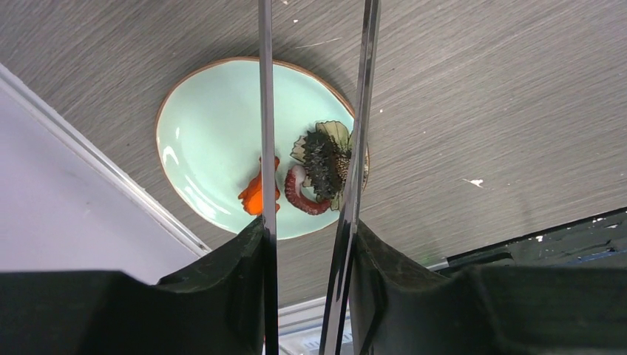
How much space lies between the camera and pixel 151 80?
0.278 m

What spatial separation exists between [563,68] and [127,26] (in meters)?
0.345

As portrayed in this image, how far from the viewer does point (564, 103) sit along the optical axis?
0.865ft

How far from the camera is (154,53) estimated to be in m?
0.264

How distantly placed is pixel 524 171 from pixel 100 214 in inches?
18.80

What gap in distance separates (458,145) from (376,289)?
0.854ft

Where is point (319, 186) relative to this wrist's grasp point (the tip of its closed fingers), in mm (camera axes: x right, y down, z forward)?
(9, -12, 152)

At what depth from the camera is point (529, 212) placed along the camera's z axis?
0.337m

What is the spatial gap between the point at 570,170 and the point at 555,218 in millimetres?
65

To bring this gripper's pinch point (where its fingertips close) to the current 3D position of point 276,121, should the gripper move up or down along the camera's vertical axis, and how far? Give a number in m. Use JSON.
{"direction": "up", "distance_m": 0.069}

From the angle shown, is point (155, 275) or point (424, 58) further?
point (155, 275)

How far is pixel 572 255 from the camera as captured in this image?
1.210 feet

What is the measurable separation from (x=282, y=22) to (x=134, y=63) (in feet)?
0.439

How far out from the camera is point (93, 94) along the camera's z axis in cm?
29.1

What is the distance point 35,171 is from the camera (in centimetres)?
34.3

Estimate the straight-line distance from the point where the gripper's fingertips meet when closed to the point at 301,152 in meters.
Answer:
0.156

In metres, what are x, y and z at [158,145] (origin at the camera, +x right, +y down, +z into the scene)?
(-0.143, -0.032, 0.293)

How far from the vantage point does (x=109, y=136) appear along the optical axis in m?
0.318

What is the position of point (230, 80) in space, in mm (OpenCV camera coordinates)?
(-67, -80, 258)

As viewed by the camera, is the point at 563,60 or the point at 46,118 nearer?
the point at 563,60

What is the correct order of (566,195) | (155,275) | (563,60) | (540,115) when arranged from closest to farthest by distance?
(563,60) → (540,115) → (566,195) → (155,275)

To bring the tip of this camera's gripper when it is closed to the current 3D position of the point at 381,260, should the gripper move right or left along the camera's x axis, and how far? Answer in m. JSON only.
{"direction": "right", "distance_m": 0.021}

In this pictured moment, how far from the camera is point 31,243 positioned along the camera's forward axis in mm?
317

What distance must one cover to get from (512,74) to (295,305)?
402mm

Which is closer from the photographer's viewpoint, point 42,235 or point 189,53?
point 189,53

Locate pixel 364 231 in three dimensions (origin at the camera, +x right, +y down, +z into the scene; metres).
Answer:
(0.018, 0.018, 0.113)

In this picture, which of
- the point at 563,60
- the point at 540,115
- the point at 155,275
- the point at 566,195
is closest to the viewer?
the point at 563,60
